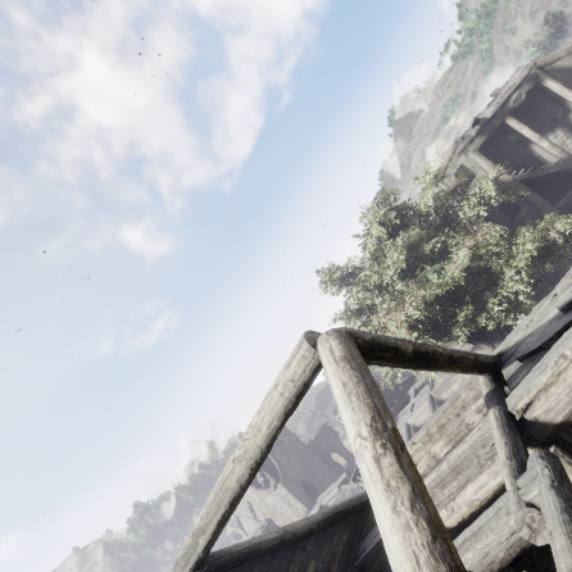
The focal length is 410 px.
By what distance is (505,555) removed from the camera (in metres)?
4.74

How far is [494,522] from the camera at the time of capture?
4879 mm

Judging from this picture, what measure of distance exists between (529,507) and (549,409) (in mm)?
2256

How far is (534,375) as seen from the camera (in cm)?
640

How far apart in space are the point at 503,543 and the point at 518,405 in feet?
7.57

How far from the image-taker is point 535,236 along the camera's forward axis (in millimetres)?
13771

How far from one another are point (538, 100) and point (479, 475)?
21.1 m

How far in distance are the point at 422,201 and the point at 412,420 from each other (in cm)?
1395

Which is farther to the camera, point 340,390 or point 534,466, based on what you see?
point 534,466

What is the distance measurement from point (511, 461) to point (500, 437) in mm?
669

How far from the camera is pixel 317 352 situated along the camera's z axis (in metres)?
5.02

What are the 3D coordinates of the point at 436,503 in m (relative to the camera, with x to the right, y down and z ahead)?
(2.71, 3.85, 7.20)

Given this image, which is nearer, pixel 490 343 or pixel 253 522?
pixel 490 343

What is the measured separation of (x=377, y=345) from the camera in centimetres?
547

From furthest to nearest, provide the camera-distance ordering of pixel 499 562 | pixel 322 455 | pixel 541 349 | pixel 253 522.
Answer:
pixel 253 522
pixel 322 455
pixel 541 349
pixel 499 562

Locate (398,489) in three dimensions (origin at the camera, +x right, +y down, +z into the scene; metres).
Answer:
(0.88, 1.55, 3.14)

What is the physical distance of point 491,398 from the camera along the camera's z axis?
7298 millimetres

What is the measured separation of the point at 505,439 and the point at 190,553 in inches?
205

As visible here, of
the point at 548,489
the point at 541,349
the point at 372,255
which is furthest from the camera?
the point at 372,255

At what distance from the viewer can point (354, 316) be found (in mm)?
17584

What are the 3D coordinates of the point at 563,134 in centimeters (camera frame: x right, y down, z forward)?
(1457, -795, 1987)

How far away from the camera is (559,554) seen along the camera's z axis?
143 inches
